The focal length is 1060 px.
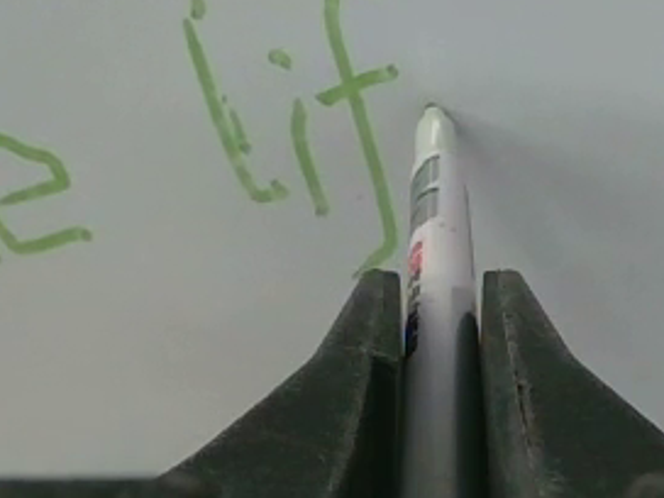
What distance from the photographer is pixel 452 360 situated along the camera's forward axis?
0.12 m

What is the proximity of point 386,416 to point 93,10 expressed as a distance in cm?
14.2

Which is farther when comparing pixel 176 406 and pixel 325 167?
pixel 176 406

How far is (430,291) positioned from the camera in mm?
139

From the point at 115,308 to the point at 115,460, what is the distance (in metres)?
0.04

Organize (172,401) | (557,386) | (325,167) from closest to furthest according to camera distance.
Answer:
(557,386) < (325,167) < (172,401)

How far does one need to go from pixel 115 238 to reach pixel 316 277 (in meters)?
0.04

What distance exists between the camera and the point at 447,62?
211 millimetres

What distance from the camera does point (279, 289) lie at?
23.9 cm

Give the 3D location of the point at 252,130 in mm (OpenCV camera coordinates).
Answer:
(-16, -25, 223)

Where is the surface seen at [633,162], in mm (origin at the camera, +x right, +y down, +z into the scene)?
(63, -18, 215)

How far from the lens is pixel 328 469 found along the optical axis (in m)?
0.08

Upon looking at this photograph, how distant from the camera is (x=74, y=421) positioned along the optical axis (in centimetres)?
25.9

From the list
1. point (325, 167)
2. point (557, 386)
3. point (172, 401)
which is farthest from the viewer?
point (172, 401)

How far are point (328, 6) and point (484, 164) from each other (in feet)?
0.15

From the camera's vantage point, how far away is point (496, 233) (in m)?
0.23

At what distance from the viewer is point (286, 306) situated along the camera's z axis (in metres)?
0.24

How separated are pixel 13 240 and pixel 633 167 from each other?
0.13 metres

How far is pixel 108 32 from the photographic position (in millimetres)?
218

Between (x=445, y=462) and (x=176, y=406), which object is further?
(x=176, y=406)

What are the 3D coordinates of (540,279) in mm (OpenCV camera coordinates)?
(46, 7, 230)
